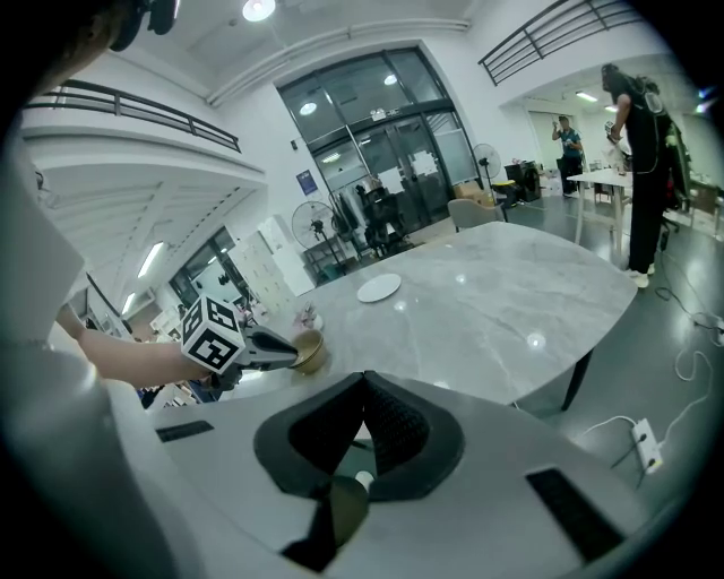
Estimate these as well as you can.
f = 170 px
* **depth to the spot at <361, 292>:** 23.0in
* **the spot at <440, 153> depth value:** 119.8in
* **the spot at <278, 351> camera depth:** 11.5in
